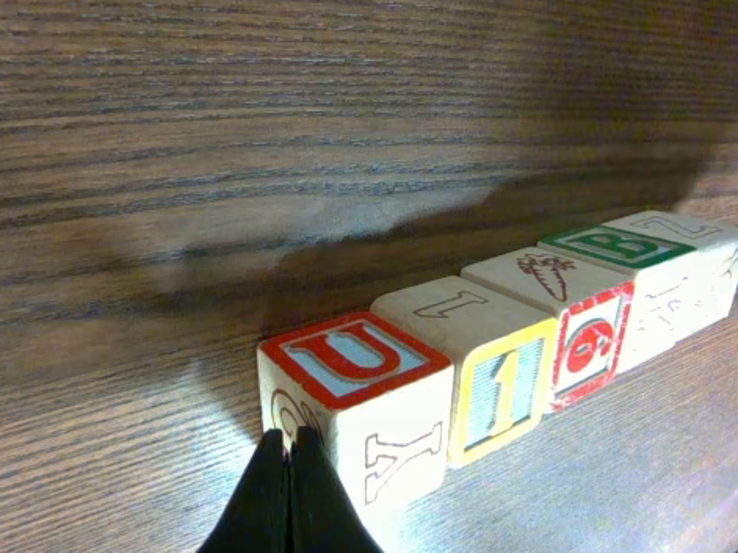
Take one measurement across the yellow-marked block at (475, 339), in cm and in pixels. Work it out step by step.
Actual span ≈ 4.1 cm
Edge pixels: (445, 278), (524, 435)
Span in pixels = √((524 - 445)² + (435 - 278)²) = 176 px
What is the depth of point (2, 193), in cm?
8.0
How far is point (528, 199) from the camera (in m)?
0.143
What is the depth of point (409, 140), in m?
0.116
